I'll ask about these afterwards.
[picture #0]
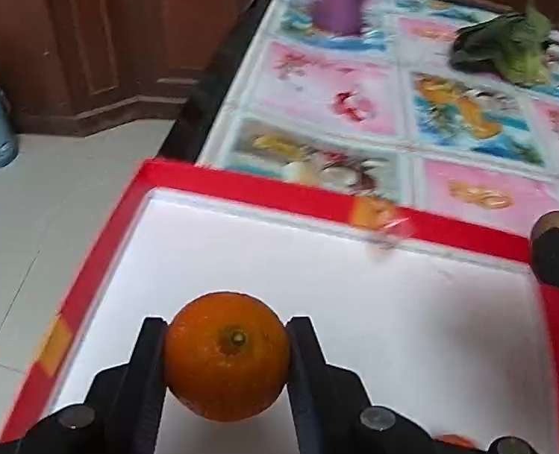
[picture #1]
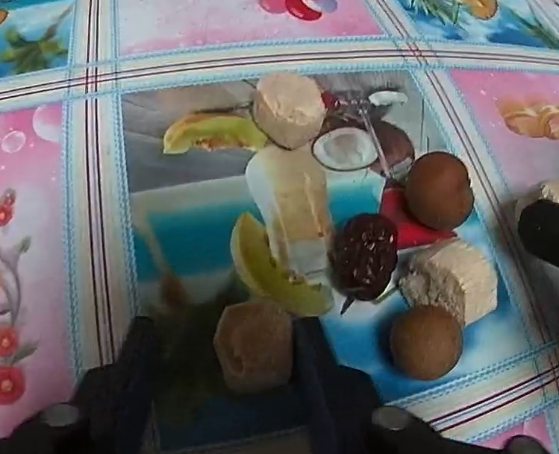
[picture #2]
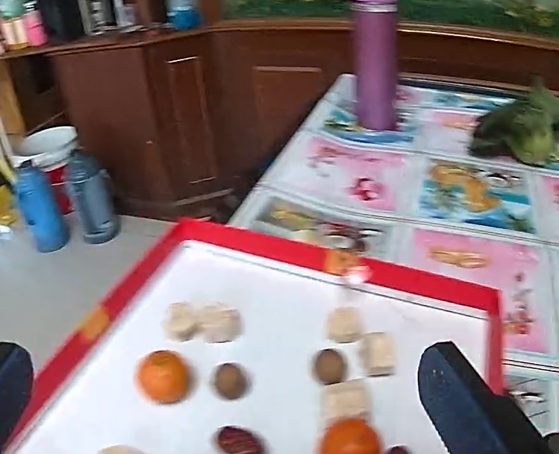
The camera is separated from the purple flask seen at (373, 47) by five hundred thirty-nine millimetres.
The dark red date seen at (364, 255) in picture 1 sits one hundred thirty-one millimetres from the camera.
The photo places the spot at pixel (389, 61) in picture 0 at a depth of four hundred fifty-six millimetres.
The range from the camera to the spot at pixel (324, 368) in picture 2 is two hundred sixty-five millimetres.
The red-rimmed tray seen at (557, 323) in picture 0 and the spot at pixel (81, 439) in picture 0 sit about two hundred fifty-six millimetres from each other.
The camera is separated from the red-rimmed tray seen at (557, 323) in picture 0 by two hundred twenty-nine millimetres.
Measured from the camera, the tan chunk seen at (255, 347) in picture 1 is one hundred thirteen millimetres away.
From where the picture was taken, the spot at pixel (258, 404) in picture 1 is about one hundred nineteen millimetres away.
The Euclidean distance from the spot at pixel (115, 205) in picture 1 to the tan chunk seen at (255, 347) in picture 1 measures sixty-six millimetres.
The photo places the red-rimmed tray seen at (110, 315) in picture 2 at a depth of three hundred one millimetres.
